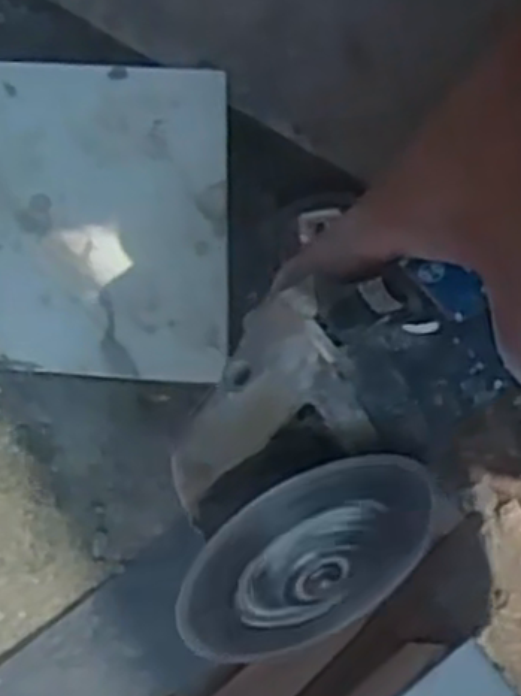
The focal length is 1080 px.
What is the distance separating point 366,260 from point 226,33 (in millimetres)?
263

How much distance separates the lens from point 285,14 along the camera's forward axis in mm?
607

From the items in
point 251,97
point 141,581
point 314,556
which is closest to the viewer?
point 314,556

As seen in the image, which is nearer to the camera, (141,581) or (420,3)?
(141,581)

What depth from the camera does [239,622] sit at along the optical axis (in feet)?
1.169

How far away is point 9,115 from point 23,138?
0.015 metres

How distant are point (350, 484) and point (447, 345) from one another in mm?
60

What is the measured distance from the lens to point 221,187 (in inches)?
22.41

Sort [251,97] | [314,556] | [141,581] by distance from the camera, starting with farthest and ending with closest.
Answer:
[251,97] → [141,581] → [314,556]

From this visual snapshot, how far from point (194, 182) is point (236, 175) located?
46 mm

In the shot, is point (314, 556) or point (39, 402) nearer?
point (314, 556)

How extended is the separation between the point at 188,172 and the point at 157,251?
1.80 inches

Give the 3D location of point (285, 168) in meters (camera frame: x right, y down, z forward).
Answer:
(0.013, -0.098, 0.598)

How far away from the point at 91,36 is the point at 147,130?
80 millimetres

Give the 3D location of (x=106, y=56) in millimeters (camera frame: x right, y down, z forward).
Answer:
(-86, -163, 602)

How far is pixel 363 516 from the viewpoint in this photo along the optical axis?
34.7cm

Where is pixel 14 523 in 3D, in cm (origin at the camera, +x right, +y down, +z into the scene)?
(-12.2, 8.7, 52.4)

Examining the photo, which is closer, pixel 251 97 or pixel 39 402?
pixel 39 402

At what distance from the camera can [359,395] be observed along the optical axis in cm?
34.9

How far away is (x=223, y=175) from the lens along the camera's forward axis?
0.571 m

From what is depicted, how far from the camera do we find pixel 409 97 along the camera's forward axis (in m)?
0.588

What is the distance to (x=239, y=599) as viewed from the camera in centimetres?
35.0

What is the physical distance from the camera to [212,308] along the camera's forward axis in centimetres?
55.6
